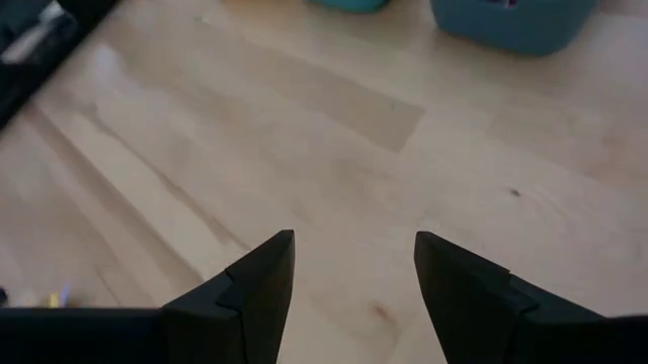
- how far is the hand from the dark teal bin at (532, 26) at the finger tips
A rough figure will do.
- 24 cm
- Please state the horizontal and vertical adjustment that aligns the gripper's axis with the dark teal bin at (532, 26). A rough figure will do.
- right by 14 cm / up by 8 cm
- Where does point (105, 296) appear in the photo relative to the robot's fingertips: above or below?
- below
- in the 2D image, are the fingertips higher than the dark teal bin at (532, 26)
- no
